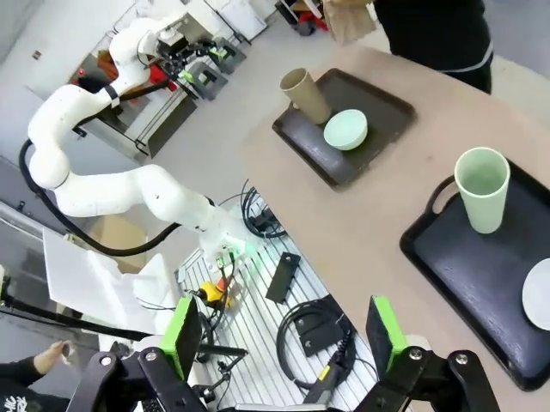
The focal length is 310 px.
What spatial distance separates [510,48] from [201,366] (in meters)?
2.526

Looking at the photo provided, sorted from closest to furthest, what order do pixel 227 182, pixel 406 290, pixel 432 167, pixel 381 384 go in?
1. pixel 381 384
2. pixel 406 290
3. pixel 432 167
4. pixel 227 182

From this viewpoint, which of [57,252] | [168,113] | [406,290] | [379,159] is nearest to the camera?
[406,290]

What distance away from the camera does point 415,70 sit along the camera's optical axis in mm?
753

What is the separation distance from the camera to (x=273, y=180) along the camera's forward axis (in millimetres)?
893

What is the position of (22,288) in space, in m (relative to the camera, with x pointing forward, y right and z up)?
(2.339, -2.608, -0.770)

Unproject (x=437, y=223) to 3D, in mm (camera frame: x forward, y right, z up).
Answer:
(553, 308, -20)

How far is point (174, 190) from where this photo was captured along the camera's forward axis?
0.768 meters

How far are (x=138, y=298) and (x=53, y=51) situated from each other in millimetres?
3695

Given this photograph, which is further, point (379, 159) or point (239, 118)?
point (239, 118)

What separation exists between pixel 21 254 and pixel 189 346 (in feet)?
13.024

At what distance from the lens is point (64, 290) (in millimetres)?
733

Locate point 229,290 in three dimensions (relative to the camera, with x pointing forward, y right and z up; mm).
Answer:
(1003, -163, -256)

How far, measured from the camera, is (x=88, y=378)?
0.077 m

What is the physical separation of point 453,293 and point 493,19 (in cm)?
244.1

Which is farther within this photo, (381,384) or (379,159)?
(379,159)

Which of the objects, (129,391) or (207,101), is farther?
(207,101)

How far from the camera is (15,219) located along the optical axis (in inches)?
122.63

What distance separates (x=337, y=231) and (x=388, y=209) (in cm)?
12.7

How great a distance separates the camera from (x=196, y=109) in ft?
12.257

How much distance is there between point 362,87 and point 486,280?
2.059 feet

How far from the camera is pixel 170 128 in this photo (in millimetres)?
3985

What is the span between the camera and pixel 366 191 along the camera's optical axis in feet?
2.265
